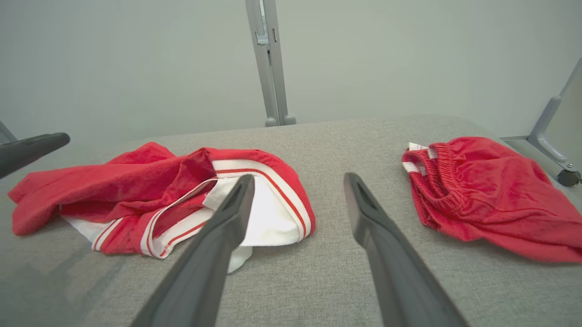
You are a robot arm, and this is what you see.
How much distance separates the camera from pixel 445,60, in centimeters? Approximately 62.1 centimetres.
Give me the direct distance from pixel 91,77 to pixel 245,290. I need it in centimeters. I'd say 79.0 centimetres.
Which one is more distant from the lens: pixel 453,259 or pixel 91,77? It would be pixel 91,77.
Ranking pixel 276,45 and pixel 447,191 by distance from the camera, which comes out farther? Pixel 276,45.
